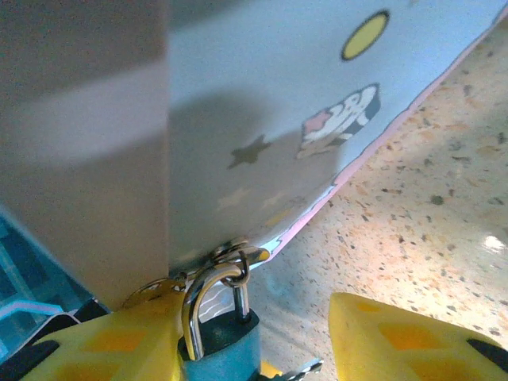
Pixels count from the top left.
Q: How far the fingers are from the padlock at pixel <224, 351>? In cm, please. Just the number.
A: 1.5
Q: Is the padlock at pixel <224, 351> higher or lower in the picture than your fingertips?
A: lower
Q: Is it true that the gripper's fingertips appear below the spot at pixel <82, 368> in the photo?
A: no
